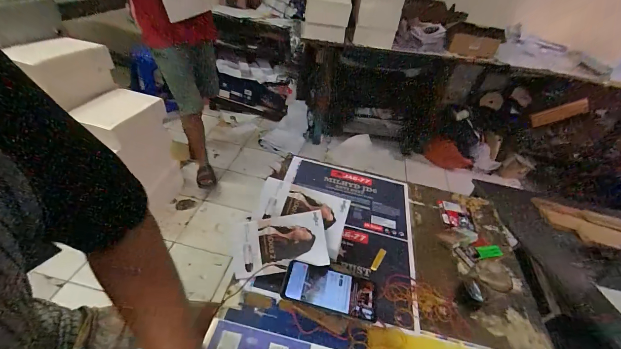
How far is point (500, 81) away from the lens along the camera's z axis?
1.790 metres

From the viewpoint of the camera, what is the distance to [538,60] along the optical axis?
6.444 ft

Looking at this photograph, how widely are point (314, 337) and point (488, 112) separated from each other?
2.099 meters

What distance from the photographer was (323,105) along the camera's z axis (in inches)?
87.83

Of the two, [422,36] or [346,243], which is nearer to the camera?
[346,243]

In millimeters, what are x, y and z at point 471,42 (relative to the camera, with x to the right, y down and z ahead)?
(857, -705, 1507)

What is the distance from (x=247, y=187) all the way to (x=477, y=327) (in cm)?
148.2

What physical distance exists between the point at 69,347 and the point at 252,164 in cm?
160.3

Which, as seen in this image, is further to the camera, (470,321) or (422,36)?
(422,36)

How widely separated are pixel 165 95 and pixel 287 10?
1098 millimetres

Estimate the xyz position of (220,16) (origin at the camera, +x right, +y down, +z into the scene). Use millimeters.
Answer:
(-642, -1134, 2030)

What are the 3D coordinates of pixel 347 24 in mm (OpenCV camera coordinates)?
(208, -837, 1577)

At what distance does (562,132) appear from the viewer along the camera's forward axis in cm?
191.9

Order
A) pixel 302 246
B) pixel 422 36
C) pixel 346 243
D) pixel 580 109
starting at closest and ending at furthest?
pixel 302 246 < pixel 346 243 < pixel 422 36 < pixel 580 109

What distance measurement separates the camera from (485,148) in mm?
2038

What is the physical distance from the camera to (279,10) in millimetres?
2209

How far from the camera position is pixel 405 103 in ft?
7.031

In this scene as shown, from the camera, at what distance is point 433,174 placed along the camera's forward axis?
7.102ft

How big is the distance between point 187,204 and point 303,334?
4.400 ft

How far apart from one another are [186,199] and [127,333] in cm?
127.5

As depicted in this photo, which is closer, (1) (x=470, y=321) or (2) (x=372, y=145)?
(1) (x=470, y=321)

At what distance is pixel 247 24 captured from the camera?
2.015 meters

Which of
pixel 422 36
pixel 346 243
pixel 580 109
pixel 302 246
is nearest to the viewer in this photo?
pixel 302 246
